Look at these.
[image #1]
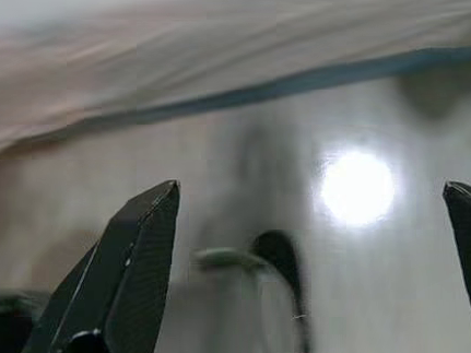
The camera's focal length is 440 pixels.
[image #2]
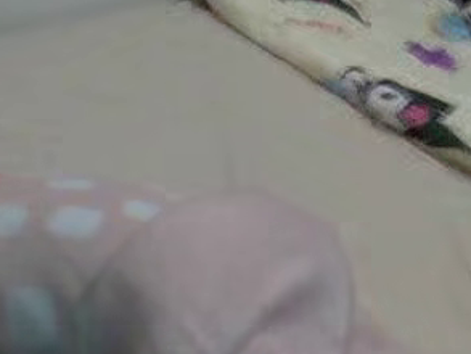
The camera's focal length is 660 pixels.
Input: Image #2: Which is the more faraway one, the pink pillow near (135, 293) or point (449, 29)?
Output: Point (449, 29).
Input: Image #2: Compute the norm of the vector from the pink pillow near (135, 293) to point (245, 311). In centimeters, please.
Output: Roughly 1.1 centimetres.
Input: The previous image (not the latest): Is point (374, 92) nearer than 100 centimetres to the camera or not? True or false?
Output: True.
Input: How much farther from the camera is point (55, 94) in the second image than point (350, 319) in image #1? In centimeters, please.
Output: 25.4 centimetres.
